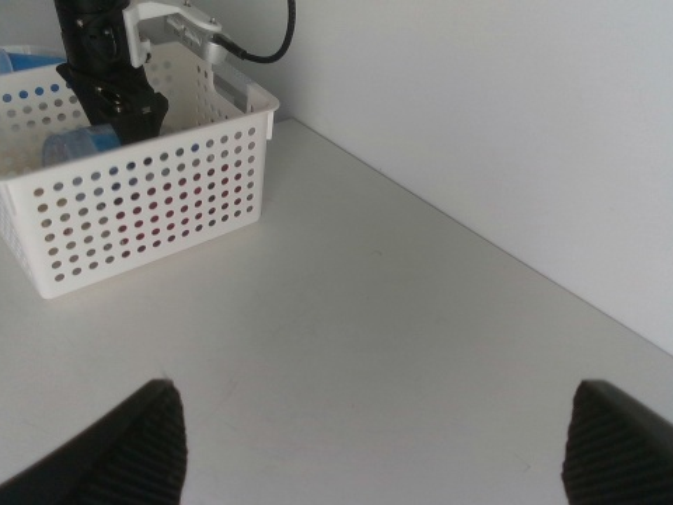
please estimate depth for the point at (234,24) roughly 89.9 centimetres
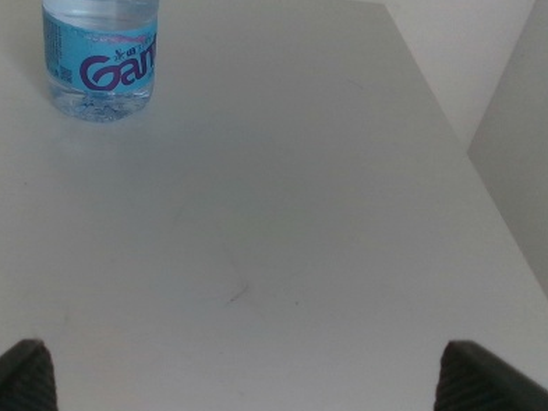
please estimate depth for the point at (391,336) roughly 29.0 centimetres
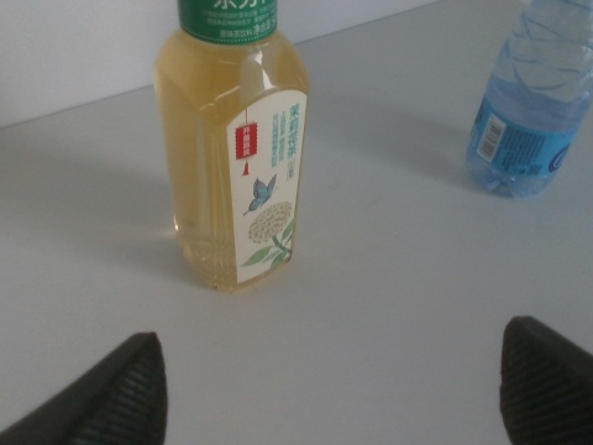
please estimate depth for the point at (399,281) roughly 33.3 centimetres
